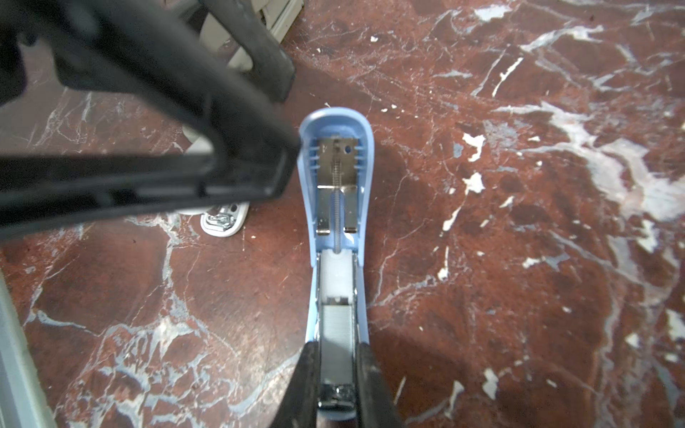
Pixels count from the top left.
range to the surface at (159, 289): 13.9 centimeters
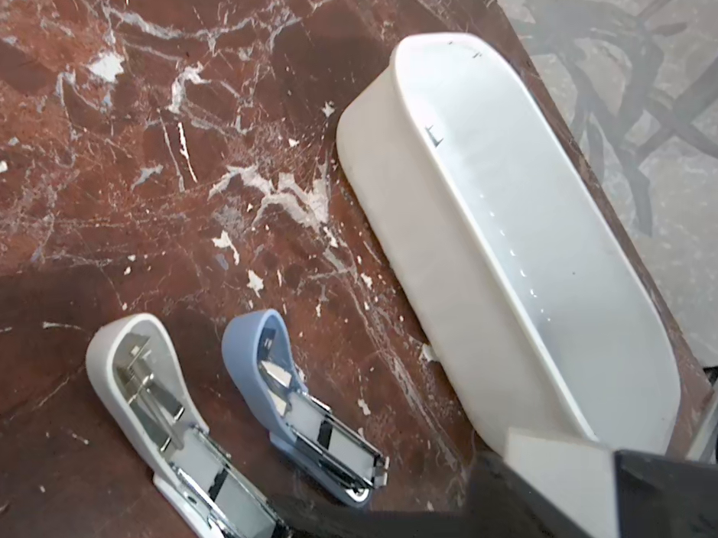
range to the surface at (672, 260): 71.0 centimeters
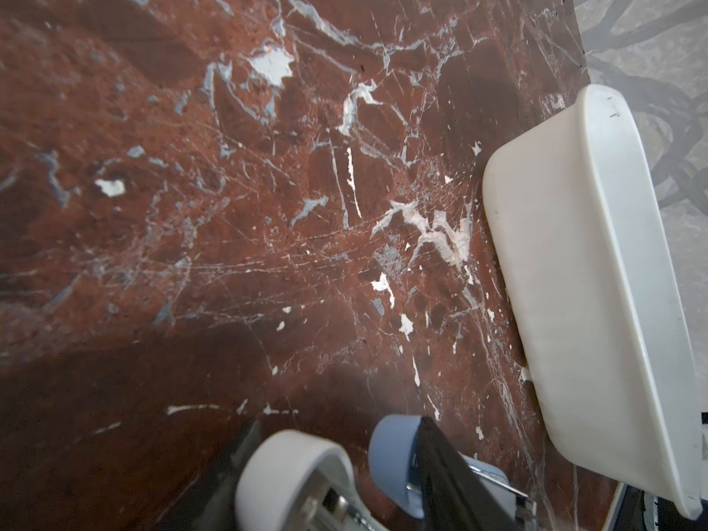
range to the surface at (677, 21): 45.9 centimeters
